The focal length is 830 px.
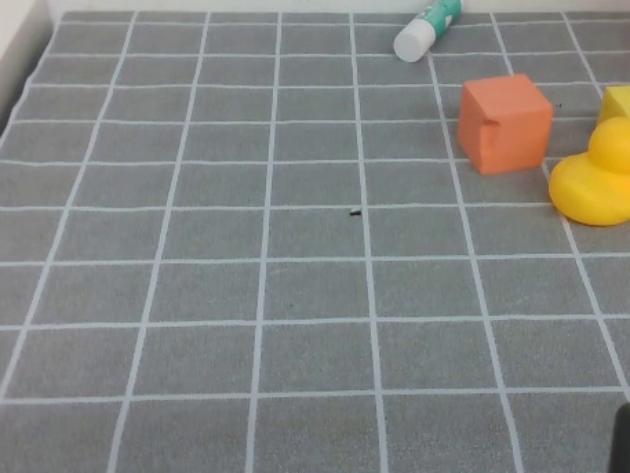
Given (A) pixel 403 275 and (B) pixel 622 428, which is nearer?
(B) pixel 622 428

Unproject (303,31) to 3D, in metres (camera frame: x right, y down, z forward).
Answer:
(-0.007, -0.141, 0.575)

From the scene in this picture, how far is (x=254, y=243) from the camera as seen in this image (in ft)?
1.33

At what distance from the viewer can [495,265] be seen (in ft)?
1.28

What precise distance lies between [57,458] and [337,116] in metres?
0.26

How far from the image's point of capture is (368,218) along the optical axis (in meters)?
0.42

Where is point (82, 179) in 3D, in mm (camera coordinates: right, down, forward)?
(-123, -30, 450)

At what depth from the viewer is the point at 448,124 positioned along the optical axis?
1.581 feet

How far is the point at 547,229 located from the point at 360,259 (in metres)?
0.10

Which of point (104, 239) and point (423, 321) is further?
point (104, 239)

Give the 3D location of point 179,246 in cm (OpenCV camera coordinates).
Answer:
(-6.6, 0.5, 40.8)

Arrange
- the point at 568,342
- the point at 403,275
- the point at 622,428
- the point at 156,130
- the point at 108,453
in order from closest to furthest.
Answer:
the point at 622,428 → the point at 108,453 → the point at 568,342 → the point at 403,275 → the point at 156,130

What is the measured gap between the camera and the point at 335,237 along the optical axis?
1.340 feet

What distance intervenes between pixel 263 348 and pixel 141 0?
341 millimetres

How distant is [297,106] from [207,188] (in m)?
0.09

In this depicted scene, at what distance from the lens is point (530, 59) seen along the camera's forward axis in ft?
1.76

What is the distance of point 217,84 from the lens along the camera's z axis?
523mm

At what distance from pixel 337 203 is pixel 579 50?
223 mm

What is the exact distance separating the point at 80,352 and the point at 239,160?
0.15 metres

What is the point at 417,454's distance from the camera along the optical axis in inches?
12.27

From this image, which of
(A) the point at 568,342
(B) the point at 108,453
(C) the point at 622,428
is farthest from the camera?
(A) the point at 568,342

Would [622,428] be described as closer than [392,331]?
Yes

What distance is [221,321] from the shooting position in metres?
0.37
